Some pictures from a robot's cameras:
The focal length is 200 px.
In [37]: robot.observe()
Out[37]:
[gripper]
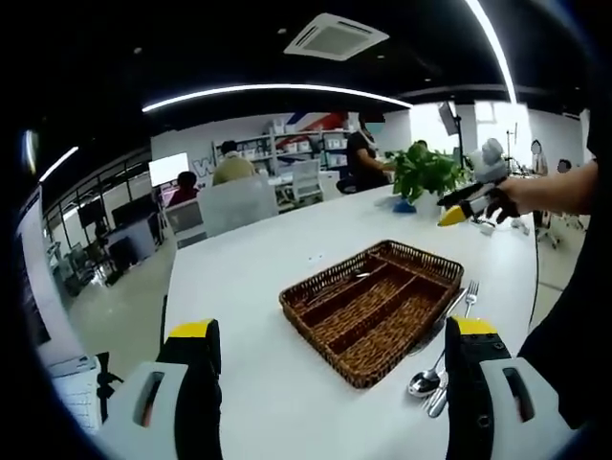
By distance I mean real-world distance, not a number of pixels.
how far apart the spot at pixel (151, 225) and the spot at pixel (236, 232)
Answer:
12.4 ft
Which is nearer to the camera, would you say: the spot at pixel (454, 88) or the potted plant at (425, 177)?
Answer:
the potted plant at (425, 177)
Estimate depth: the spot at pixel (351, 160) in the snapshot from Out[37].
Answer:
5.8 ft
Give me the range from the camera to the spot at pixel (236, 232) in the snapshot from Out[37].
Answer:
3.2 ft
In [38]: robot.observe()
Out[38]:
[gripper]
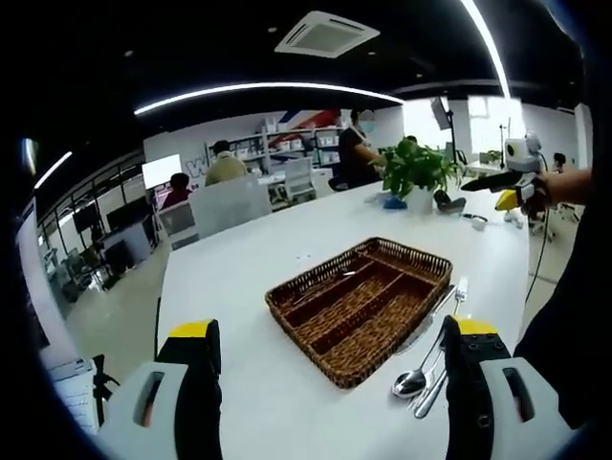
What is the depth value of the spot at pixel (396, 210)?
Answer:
2.9 ft
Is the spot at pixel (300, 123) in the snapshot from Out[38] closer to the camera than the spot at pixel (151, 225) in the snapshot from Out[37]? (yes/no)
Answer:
no
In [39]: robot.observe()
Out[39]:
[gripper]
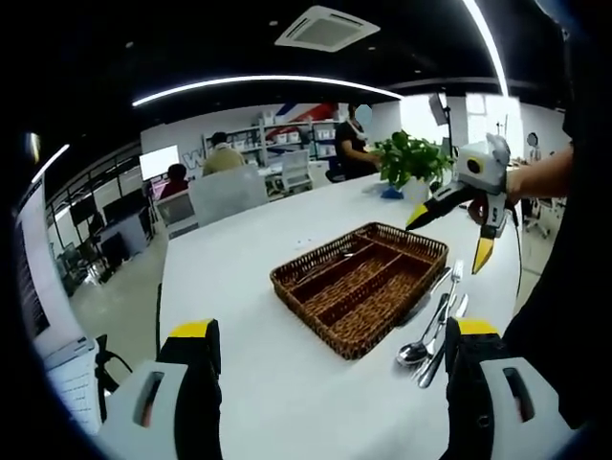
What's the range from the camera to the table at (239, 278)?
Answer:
1.6 ft
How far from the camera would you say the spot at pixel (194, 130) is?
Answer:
11.6 ft
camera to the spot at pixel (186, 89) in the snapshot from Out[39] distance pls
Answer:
9.0 ft
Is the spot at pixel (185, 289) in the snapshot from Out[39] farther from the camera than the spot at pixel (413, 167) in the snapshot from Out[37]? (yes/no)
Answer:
no
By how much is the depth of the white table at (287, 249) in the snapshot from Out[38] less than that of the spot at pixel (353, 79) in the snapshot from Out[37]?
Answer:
9.4 ft
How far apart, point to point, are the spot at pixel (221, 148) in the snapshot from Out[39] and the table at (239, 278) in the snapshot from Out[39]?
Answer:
6.5 ft
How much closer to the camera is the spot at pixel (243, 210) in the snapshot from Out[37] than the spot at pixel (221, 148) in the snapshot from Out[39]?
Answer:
2.5 ft
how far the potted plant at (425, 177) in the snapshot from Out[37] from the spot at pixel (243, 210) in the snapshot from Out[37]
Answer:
3.2 ft
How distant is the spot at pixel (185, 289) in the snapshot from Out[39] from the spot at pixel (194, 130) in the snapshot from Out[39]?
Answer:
15.8 ft
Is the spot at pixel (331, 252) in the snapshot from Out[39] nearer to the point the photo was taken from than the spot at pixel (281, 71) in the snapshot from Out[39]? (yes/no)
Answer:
yes
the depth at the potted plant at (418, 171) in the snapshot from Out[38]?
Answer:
2.4 ft
